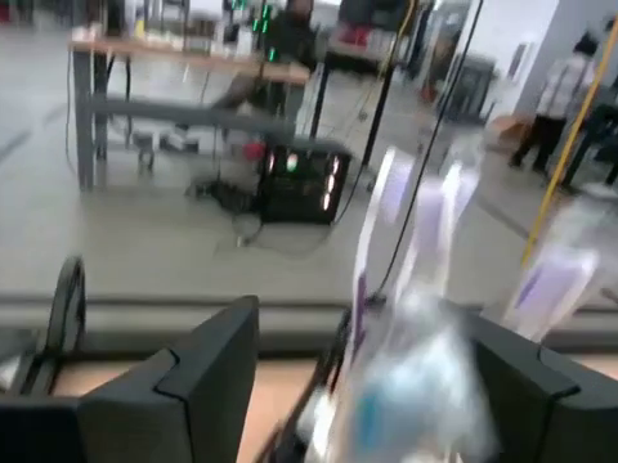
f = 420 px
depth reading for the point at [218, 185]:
263 centimetres
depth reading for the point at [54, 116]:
344 centimetres
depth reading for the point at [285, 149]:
232 centimetres
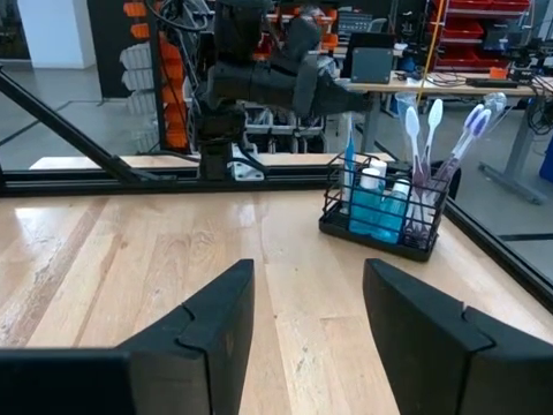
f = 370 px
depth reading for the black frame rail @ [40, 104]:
55 centimetres
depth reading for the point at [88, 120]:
357 centimetres
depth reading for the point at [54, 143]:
313 centimetres
